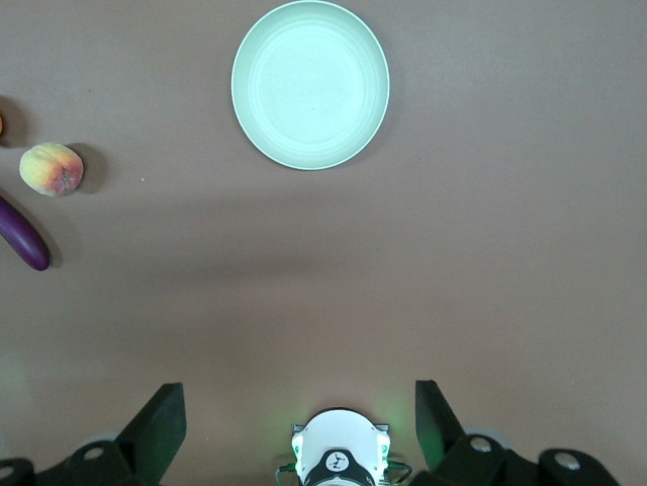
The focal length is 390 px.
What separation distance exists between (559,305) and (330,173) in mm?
447

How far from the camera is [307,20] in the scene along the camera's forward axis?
0.541 meters

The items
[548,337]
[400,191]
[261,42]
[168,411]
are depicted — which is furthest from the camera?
[548,337]

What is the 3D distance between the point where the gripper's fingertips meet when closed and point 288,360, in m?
0.577

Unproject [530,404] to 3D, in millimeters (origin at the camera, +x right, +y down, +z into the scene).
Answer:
(380, 297, 722)

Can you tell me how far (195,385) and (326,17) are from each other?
0.666 m

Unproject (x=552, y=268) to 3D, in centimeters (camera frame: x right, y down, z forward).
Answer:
(37.3, 4.0, 64.0)

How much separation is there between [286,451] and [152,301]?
0.400m

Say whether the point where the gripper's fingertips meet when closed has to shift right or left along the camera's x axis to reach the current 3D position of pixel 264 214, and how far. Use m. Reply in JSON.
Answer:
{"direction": "left", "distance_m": 0.089}

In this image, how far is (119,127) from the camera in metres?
0.604

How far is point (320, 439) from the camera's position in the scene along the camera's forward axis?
0.691 metres

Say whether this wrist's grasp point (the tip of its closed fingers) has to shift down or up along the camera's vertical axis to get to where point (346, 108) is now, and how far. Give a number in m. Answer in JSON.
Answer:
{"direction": "up", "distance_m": 0.260}

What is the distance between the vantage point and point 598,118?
1.861 ft

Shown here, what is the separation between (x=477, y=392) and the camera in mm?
719

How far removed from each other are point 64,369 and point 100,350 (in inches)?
3.58

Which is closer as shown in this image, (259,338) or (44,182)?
(44,182)

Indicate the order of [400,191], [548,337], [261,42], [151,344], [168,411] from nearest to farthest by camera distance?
[168,411] → [261,42] → [400,191] → [548,337] → [151,344]

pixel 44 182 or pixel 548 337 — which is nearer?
pixel 44 182

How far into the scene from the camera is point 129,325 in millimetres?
712

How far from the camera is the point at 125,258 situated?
2.204 ft

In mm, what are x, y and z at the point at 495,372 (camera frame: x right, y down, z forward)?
(308, 231, 705)

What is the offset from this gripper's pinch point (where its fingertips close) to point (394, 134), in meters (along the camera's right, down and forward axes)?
(0.114, -0.226, 0.424)

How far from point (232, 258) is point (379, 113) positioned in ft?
1.089

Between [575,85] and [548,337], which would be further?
[548,337]

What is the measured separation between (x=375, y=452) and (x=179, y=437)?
0.645 m

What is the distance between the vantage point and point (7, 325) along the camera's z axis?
724mm

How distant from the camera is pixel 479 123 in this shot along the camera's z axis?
0.578 meters
